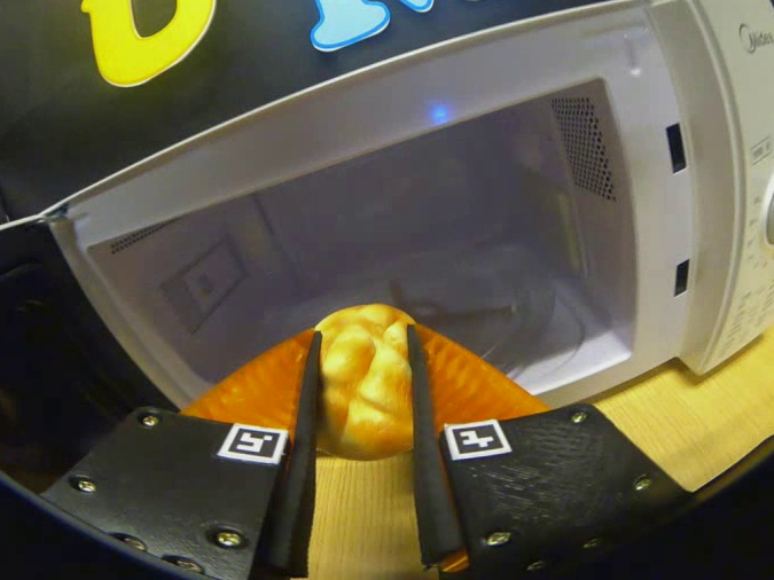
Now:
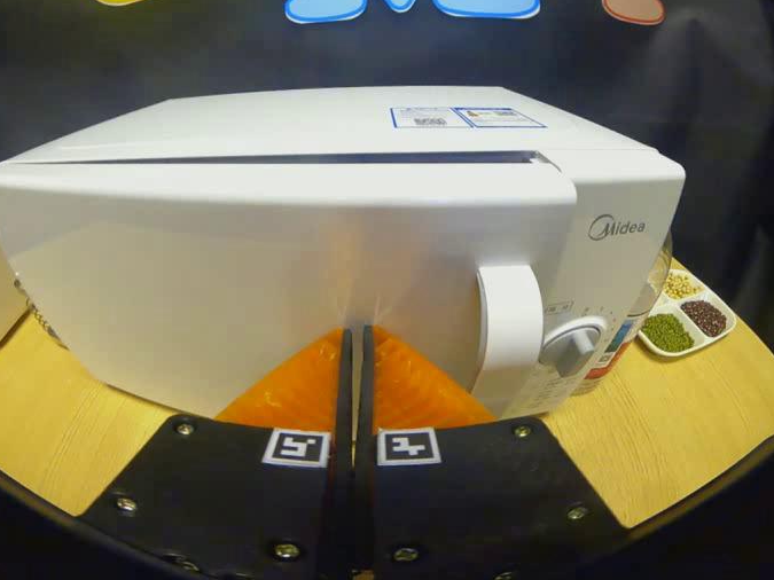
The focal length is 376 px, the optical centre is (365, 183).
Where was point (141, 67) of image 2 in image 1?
[182, 136]
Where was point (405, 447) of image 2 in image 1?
on the gripper
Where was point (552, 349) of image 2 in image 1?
out of view
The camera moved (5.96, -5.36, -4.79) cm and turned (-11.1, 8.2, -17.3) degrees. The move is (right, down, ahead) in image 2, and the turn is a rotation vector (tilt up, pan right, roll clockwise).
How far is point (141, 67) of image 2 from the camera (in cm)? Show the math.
In image 1: (182, 136)
Lens distortion: too large to triangulate
Depth ≈ 49.9 cm
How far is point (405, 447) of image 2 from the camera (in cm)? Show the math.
In image 1: it moves with the camera, so can't triangulate
Depth ≈ 6.1 cm
